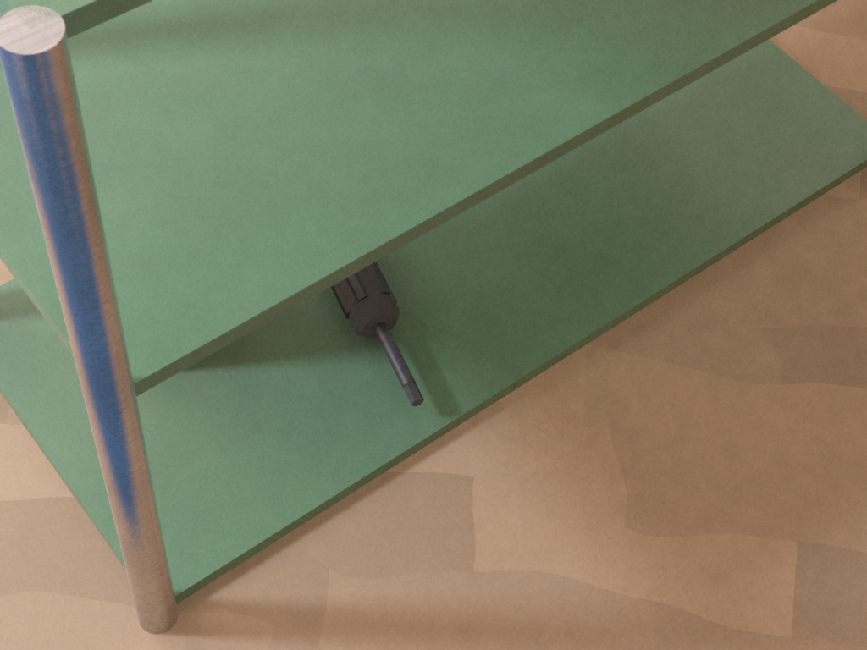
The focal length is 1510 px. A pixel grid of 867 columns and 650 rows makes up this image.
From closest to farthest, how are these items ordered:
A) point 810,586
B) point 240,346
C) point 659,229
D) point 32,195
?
point 32,195
point 810,586
point 240,346
point 659,229

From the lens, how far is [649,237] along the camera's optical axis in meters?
0.763

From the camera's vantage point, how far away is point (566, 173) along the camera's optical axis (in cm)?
78.4

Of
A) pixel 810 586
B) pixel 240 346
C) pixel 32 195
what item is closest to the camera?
pixel 32 195

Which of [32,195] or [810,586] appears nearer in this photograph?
[32,195]

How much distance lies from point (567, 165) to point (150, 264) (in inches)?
12.36

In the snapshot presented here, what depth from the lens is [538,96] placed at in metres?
0.587

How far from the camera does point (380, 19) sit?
60.7 cm

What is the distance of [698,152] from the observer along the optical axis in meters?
0.798

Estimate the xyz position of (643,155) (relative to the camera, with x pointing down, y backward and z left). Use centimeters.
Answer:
(-8.9, -79.4, -11.0)

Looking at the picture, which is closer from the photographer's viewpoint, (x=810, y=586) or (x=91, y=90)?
(x=91, y=90)

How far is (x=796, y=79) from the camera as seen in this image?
833 millimetres

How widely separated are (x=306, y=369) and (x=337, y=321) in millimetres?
31

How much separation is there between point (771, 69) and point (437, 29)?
11.69 inches

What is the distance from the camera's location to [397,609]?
0.647m

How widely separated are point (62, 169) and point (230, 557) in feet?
0.955

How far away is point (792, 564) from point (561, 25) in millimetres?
258

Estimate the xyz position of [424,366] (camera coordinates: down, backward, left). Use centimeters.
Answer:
(2.0, -71.0, 0.4)

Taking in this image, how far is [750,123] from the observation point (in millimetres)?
812

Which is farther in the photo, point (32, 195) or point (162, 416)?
point (162, 416)

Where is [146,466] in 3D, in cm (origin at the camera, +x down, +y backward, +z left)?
(5.0, -53.1, 10.1)

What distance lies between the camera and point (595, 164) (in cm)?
78.9

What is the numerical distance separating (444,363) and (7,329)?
0.205 metres
